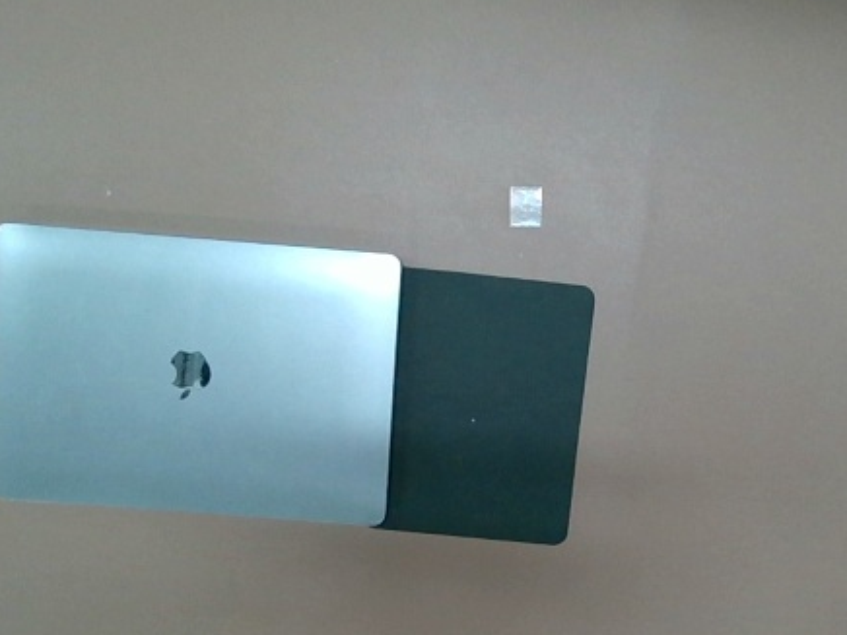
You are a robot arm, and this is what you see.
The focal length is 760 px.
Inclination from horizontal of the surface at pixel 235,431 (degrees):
1
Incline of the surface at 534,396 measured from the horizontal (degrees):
1
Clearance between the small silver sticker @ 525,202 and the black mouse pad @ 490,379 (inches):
1.6
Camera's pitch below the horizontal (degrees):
85
